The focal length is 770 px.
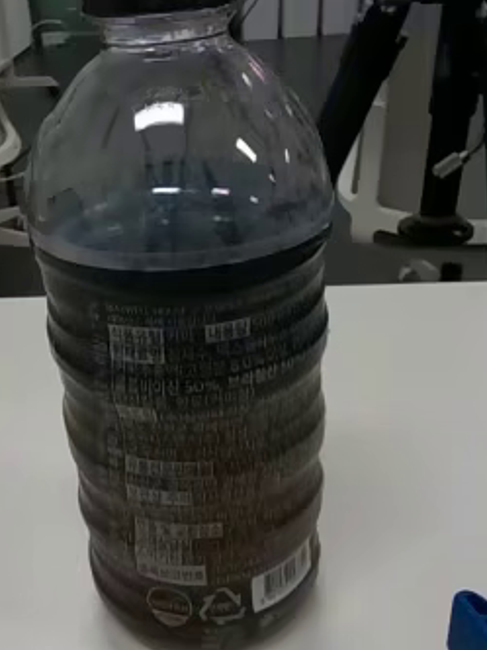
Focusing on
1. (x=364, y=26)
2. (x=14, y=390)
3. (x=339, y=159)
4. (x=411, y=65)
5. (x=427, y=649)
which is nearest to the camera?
(x=427, y=649)

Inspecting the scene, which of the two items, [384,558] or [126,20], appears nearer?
[126,20]

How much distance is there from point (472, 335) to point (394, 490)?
12.3 cm

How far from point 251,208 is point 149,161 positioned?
0.83 inches

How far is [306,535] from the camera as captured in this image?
0.667 ft

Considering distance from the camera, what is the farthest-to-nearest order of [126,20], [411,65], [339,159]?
[411,65] > [339,159] > [126,20]

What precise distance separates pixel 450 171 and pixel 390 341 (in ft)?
1.157

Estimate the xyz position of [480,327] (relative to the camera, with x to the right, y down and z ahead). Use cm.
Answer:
(11.1, 0.2, 37.5)

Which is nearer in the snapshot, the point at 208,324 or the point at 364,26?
the point at 208,324

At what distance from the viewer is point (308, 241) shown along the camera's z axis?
6.40 inches

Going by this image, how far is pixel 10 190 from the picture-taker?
3057mm

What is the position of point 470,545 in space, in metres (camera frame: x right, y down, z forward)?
(0.072, 0.070, 0.246)

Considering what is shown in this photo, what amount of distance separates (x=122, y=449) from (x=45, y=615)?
7.9 cm

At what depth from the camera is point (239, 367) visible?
0.163 metres

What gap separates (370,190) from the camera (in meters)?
1.694

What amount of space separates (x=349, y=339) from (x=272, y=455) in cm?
19.3

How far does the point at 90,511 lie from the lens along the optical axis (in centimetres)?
19.6

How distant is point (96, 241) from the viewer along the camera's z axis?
15.0 cm

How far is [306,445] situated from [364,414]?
129mm

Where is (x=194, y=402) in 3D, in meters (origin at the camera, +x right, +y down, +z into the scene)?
(-0.011, 0.017, 0.163)

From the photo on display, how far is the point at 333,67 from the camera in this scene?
5.221 metres

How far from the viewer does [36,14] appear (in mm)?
6247

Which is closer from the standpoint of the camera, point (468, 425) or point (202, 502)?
point (202, 502)
